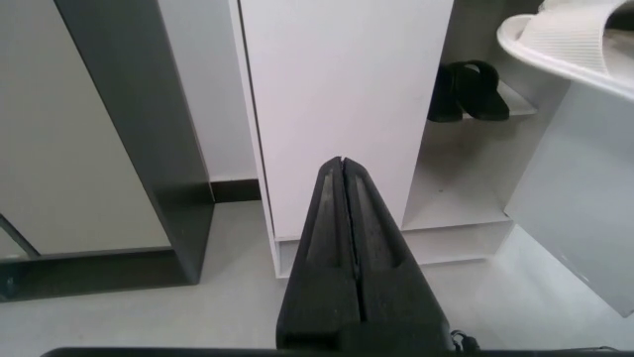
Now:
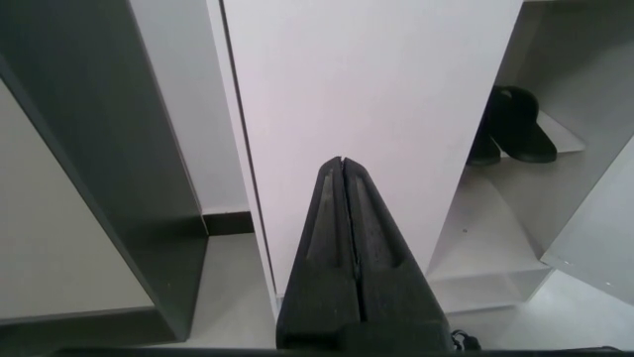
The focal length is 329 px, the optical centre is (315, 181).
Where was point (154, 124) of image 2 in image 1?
[171, 92]
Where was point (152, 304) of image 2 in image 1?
[169, 245]
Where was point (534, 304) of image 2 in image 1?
[502, 257]
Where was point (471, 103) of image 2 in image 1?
[427, 61]
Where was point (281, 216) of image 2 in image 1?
[280, 159]
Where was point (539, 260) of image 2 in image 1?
[503, 212]
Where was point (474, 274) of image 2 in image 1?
[446, 224]
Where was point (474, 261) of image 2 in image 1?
[446, 214]
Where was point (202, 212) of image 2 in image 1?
[210, 179]
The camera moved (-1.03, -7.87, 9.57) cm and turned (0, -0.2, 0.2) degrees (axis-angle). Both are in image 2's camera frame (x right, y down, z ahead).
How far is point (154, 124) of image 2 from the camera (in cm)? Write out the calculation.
In image 1: (171, 92)
Lens distortion: small
Corrected for the turn = (171, 92) rotated by (0, 0.2, -0.2) degrees = (172, 93)
Disparity in y = 93 - 124 = -31 px
Pixels from centre = 93 - 181 = -88 px
Depth = (focal length * move down - pixels from centre * move ahead) / disparity = (329 * (-7.87) - (-88) * 9.57) / (-31) = (-2589.23 - (-842.16)) / (-31) = -1747.07 / (-31) = 56.4 cm
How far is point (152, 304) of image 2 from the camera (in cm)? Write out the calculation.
In image 1: (169, 245)
Lens distortion: small
Corrected for the turn = (169, 245) rotated by (0, 0.2, -0.2) degrees = (171, 245)
Disparity in y = 245 - 304 = -59 px
Pixels from centre = 245 - 181 = 64 px
Depth = (focal length * move down - pixels from centre * move ahead) / disparity = (329 * (-7.87) - 64 * 9.57) / (-59) = (-2589.23 - 612.48) / (-59) = -3201.71 / (-59) = 54.3 cm
